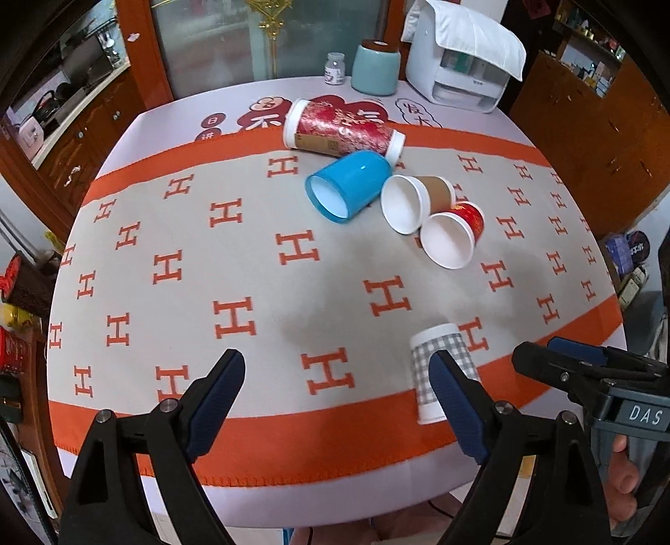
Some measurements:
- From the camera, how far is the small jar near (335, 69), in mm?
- Approximately 472mm.
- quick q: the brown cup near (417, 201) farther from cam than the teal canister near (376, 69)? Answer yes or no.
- No.
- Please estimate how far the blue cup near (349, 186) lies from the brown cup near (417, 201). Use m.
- About 0.081m.
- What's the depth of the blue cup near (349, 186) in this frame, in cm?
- The depth is 28.4cm.
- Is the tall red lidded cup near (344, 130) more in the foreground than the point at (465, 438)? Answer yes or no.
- No.
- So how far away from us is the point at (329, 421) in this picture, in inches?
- Around 9.2in.
